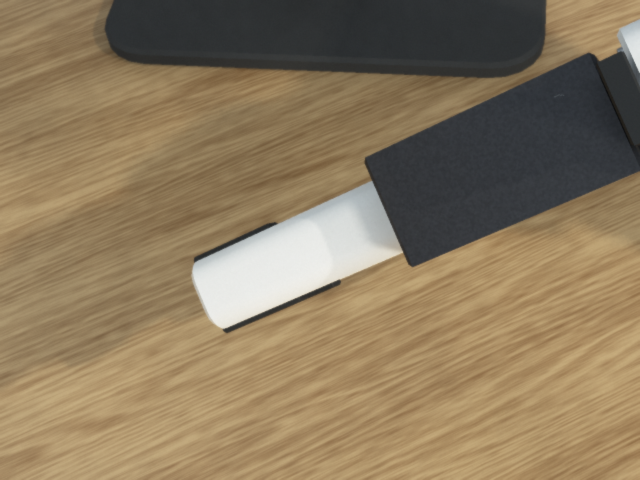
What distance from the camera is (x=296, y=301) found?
281 mm

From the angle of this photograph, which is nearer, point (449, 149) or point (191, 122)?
point (449, 149)

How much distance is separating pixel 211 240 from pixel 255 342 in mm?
56

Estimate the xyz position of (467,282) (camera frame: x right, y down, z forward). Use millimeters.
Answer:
(60, 17, 418)

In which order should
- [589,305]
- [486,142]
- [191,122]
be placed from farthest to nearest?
[191,122], [589,305], [486,142]

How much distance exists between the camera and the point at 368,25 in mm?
503

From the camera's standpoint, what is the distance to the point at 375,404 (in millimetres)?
388

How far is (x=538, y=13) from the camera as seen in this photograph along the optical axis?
49.7 cm

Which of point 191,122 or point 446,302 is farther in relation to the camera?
point 191,122

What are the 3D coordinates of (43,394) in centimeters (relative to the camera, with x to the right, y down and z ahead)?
(-10.8, 6.1, 40.4)

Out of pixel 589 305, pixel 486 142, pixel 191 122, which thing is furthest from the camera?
pixel 191 122

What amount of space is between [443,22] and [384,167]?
26.7 cm

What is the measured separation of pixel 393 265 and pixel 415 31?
0.435 ft

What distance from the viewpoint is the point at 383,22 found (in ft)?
1.651

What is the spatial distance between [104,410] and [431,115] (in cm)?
19.9

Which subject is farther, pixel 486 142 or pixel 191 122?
pixel 191 122

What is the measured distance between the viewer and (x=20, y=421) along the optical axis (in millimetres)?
397

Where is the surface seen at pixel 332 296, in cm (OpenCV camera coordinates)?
(0.5, 2.3, 42.0)

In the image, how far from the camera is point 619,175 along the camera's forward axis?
0.234m

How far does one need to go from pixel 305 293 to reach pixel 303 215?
2.2 cm

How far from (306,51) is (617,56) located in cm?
30.3

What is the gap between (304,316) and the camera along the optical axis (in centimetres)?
41.5

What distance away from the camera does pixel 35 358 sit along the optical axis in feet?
1.358
